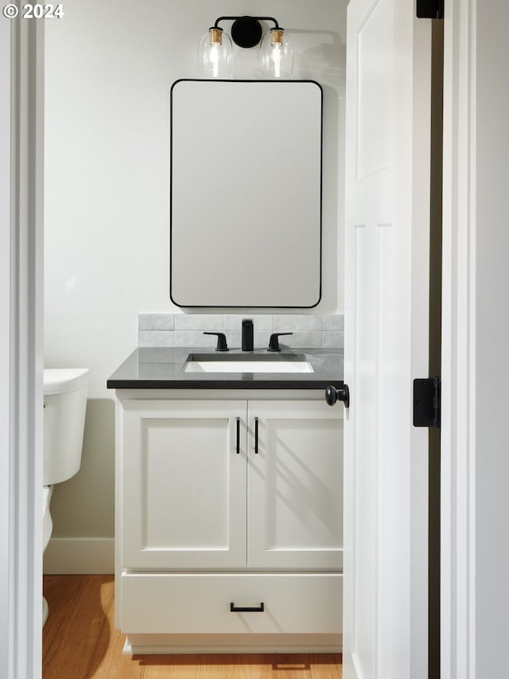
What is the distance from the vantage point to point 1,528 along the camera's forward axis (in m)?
0.81

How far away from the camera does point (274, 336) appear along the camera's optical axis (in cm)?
260

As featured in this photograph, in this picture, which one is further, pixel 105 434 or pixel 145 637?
pixel 105 434

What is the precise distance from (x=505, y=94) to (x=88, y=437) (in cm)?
216

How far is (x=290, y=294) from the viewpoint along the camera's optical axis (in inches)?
105

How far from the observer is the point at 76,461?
2525 millimetres

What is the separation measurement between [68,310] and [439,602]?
1906 millimetres

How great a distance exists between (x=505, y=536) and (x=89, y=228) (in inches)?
81.4

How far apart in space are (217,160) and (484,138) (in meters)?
1.72

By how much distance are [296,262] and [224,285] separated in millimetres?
301

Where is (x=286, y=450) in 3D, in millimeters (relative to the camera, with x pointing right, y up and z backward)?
(100, -345, -2047)

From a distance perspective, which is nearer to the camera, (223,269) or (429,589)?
(429,589)

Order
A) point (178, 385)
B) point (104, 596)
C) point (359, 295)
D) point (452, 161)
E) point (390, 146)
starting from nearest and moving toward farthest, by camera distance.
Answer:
point (452, 161) → point (390, 146) → point (359, 295) → point (178, 385) → point (104, 596)

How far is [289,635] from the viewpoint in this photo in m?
2.11

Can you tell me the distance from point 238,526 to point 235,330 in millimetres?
877

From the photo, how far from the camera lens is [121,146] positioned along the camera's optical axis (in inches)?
103

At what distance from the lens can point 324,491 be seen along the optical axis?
2.06m

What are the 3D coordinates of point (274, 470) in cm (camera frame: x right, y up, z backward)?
(6, -40, -205)

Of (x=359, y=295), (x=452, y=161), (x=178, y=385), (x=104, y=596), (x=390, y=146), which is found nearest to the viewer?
(x=452, y=161)

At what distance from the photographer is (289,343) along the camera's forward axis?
2.69 meters

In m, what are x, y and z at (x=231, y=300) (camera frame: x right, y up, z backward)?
(-0.09, 0.16, -2.66)

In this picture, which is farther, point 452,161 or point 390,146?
point 390,146

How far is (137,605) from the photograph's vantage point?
80.6 inches
